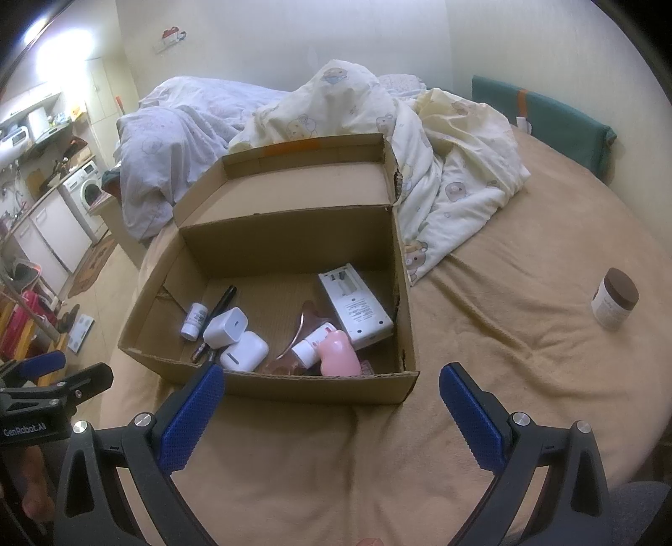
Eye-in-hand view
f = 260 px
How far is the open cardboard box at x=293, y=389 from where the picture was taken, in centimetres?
about 19.7 cm
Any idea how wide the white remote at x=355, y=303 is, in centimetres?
about 4.6 cm
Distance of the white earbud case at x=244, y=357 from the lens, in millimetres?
about 266 mm
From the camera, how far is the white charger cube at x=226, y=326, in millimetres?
about 269 mm
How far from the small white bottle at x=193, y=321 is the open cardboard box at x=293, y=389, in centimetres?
about 18.8 cm
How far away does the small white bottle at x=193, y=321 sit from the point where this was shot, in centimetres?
about 30.2 cm
